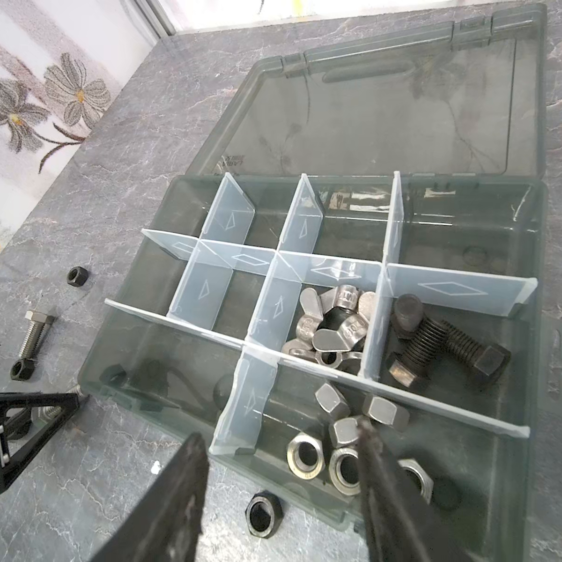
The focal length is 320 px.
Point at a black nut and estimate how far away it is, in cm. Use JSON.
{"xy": [264, 513], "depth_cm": 20.9}
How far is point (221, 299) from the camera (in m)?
0.29
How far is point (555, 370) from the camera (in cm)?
18.1
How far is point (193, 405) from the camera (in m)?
0.26
